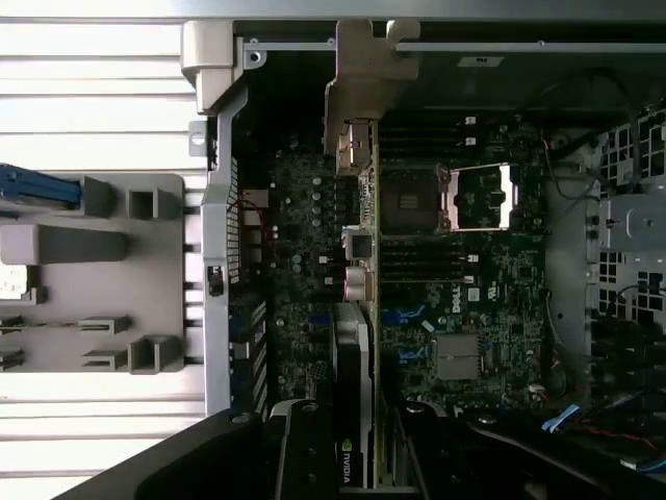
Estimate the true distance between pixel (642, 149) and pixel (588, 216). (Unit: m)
0.086

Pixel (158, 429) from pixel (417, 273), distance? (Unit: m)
0.320

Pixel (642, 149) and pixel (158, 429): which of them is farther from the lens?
pixel (158, 429)

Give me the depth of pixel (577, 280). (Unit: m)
0.440

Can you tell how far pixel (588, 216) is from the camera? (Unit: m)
0.438

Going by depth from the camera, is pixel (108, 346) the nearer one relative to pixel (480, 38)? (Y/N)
N

